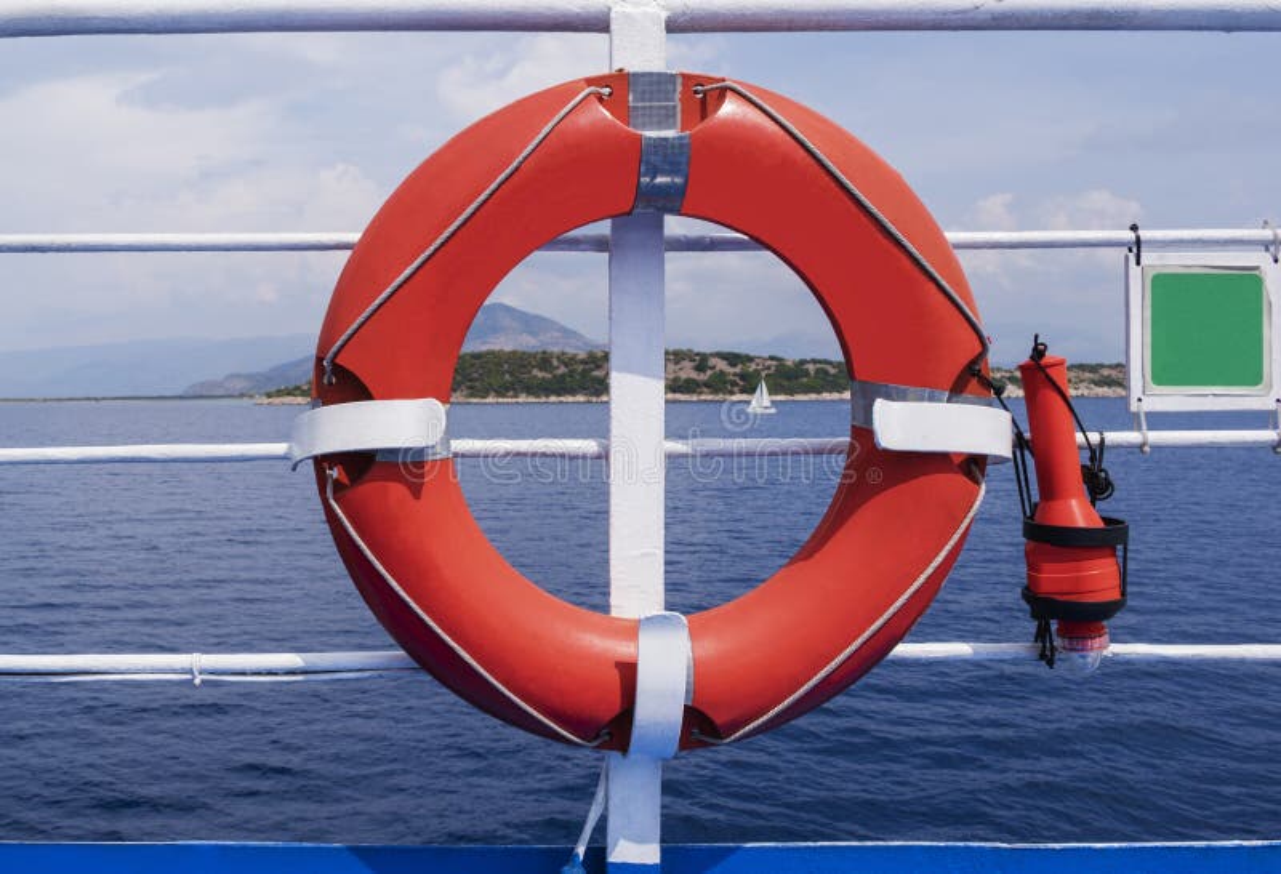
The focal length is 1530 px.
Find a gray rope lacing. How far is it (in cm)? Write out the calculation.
Pixel: (867, 210)
Endpoints: (735, 82), (988, 351)
Size in pixels = sqrt((988 - 735)^2 + (351 - 82)^2) = 369 px
Physical size: about 40.2 cm
Depth = focal length * physical size / size in pixels = 1530 * 40.2 / 369 = 166.7 cm
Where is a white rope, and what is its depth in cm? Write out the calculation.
Pixel: (865, 633)
Endpoints: (708, 741), (987, 489)
Size in pixels = sqrt((987 - 708)^2 + (741 - 489)^2) = 376 px
Physical size: about 41.2 cm
Depth = focal length * physical size / size in pixels = 1530 * 41.2 / 376 = 167.6 cm
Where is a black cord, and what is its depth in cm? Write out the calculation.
Pixel: (1096, 463)
Endpoints: (1033, 335), (1107, 498)
Size in pixels = sqrt((1107 - 1033)^2 + (498 - 335)^2) = 179 px
Physical size: about 20.9 cm
Depth = focal length * physical size / size in pixels = 1530 * 20.9 / 179 = 178.6 cm
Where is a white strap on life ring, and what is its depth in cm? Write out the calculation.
Pixel: (369, 428)
Endpoints: (290, 436), (445, 418)
Size in pixels = sqrt((445 - 290)^2 + (436 - 418)^2) = 156 px
Physical size: about 16.4 cm
Depth = focal length * physical size / size in pixels = 1530 * 16.4 / 156 = 160.8 cm
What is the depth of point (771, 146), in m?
1.655
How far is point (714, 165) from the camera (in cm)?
165.6
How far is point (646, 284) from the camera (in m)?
1.708
